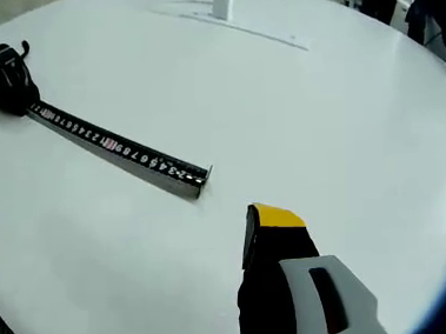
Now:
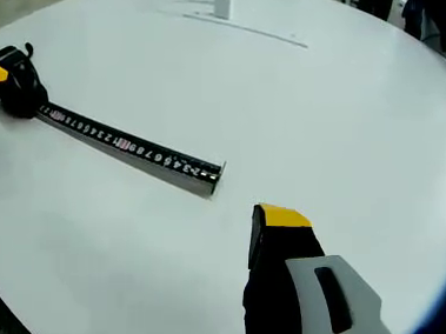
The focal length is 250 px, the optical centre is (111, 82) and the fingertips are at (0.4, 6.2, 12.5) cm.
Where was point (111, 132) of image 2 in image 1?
[98, 132]
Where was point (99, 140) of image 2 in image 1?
[86, 140]
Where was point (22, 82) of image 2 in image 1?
[14, 80]
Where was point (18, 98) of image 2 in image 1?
[10, 95]
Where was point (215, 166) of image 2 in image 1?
[201, 170]
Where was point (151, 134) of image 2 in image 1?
[139, 135]
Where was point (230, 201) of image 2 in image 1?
[217, 205]
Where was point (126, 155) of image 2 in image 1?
[112, 156]
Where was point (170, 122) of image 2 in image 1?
[159, 124]
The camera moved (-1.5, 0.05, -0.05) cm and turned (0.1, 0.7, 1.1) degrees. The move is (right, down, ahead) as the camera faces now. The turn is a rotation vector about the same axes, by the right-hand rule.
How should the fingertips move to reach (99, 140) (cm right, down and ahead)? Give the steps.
Same point in image 1: (86, 140)
Lens distortion: small
With the camera's turn undone = (86, 140) rotated by (-0.1, -0.7, -1.1) degrees = (84, 141)
Parallax in x = 84 − 99 = -15 px
Pixels from centre = 84 − 111 = -27 px
Depth = (focal length × move right − pixels from centre × move ahead) / parallax = (250 × (-1.5) − (-27) × (-0.05)) / (-15) = (-375 − 1.35) / (-15) = -376.35 / (-15) = 25.1 cm
Right of the camera ≈ -1.2 cm
Down from the camera ≈ 6.0 cm
Offset = (right, down, depth) − fingertips = (-1.2, 6.0, 25.1) − (0.4, 6.2, 12.5) = (-1.6, -0.2, 12.6) cm
If I closed now, would that point be between the fingertips? no
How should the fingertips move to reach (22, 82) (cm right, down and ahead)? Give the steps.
Same point in image 1: (14, 80)
Lens distortion: too large to triangulate
Depth by eye ≈ 29.9 cm
Right of the camera ≈ -11.1 cm
Down from the camera ≈ 0.1 cm
Offset = (right, down, depth) − fingertips = (-11.1, 0.1, 29.9) − (0.4, 6.2, 12.5) = (-11.5, -6.1, 17.4) cm
If I closed now, would that point be between the fingertips? no
